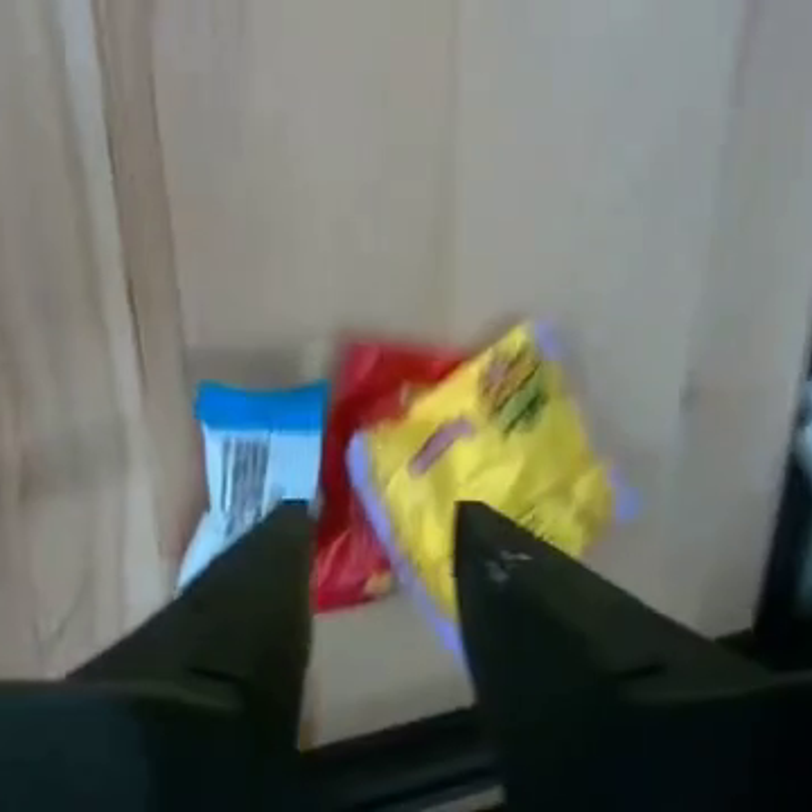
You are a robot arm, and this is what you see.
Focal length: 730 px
Query: To place a cup beside the red packet at 343,528 on the side away from the yellow packet at 510,463, should it go left or right of the red packet at 343,528 in the image?
Result: left
Query: Which word wrongly describes where the red packet at 343,528 is relative to the yellow packet at 510,463, right or left?
Result: right
